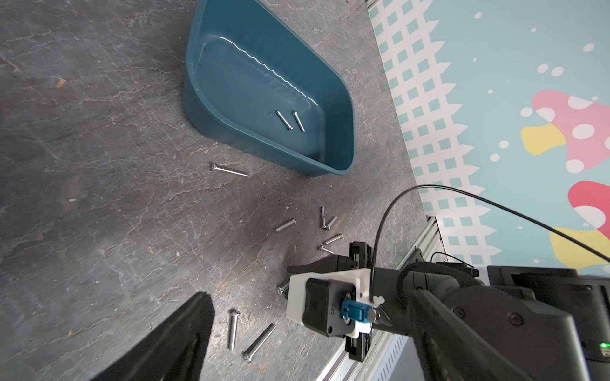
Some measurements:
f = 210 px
If you stretched a string from the surface at 394,61 straight to the surface at 251,303, how long would it be in cm?

79.2

Order the surface at 182,290 and the surface at 394,61 by distance to the camera: which is closest?

surface at 182,290

What distance is there between the surface at 289,191 and the surface at 185,350 in cm?

23.7

Q: distance between the surface at 209,266 and the surface at 65,71 in cm?

19.6

What's the camera depth reading for the surface at 209,266 in cm?

21.8

